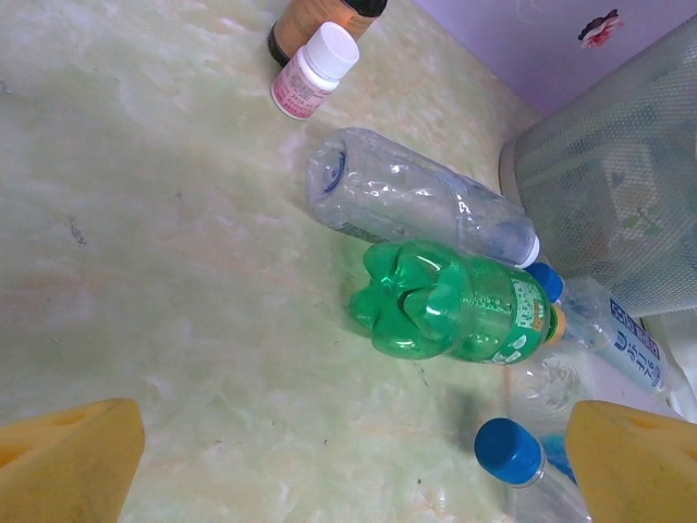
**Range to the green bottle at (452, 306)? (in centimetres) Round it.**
20 centimeters

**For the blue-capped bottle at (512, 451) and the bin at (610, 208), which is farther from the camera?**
the bin

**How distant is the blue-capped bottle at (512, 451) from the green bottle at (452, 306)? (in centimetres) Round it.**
9 centimeters

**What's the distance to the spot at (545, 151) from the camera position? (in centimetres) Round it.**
38 centimeters

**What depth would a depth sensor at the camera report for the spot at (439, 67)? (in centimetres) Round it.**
41 centimeters

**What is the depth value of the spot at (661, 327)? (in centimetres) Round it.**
49 centimeters

